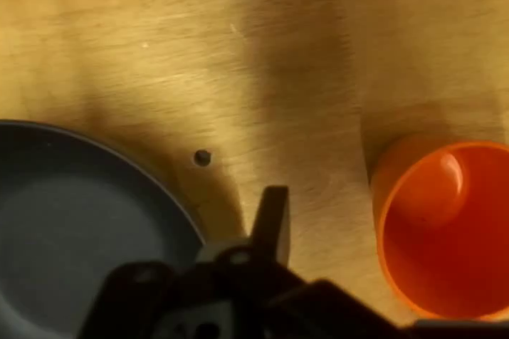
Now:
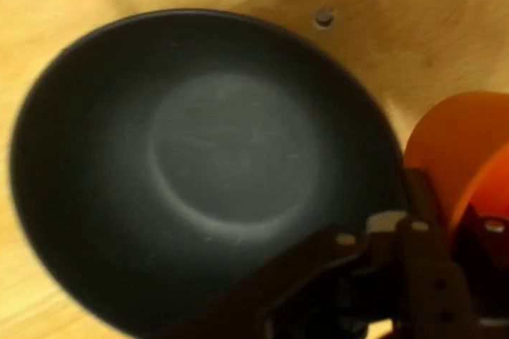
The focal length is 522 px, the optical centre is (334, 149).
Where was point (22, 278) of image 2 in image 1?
out of view
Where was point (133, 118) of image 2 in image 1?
out of view
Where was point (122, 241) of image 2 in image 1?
out of view
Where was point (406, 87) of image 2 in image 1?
hidden
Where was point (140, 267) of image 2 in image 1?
out of view
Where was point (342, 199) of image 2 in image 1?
hidden
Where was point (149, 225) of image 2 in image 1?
out of view
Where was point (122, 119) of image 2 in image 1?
out of view
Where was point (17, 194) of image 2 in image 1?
out of view
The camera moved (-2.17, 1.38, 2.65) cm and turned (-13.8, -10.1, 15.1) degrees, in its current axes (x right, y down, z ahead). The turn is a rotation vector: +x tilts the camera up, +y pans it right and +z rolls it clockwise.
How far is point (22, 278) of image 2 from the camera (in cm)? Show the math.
In image 1: out of view, so can't triangulate
Estimated depth ~ 31.6 cm
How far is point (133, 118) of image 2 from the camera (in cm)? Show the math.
In image 1: out of view, so can't triangulate
Estimated depth ~ 26.8 cm
